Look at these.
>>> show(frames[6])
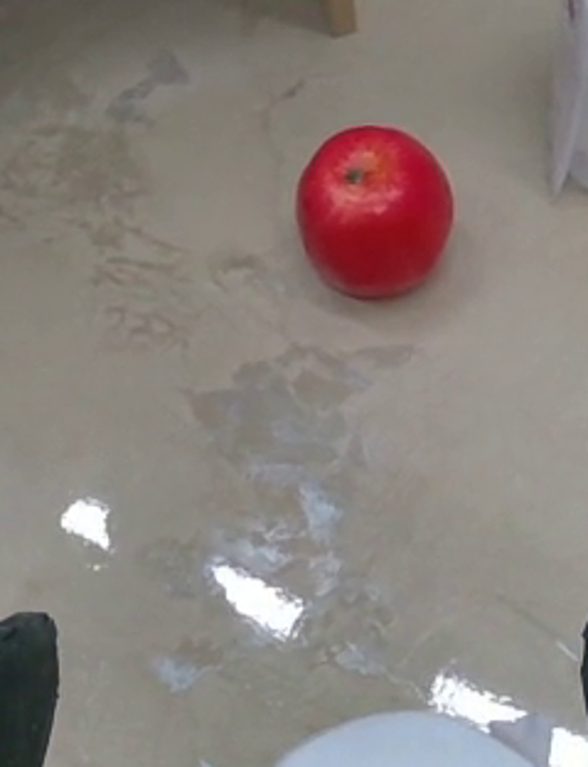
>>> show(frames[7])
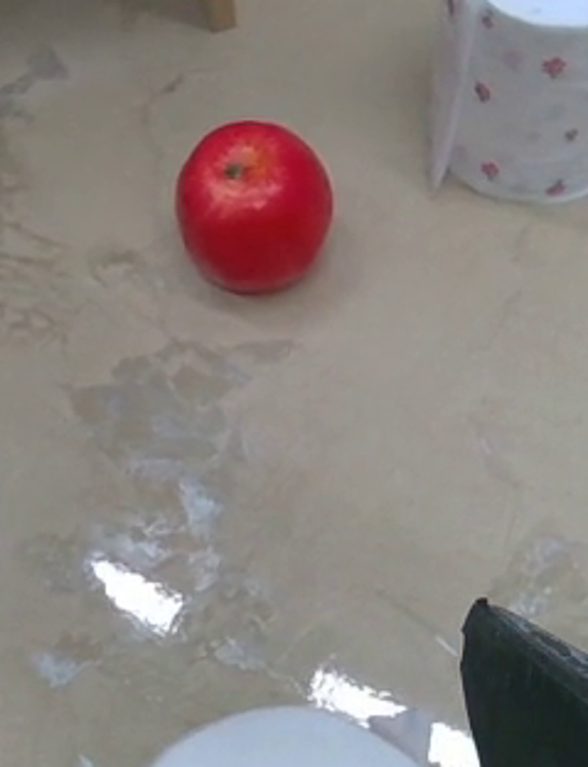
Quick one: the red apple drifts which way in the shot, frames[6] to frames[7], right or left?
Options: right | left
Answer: left
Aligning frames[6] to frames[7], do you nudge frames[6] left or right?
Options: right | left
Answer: left
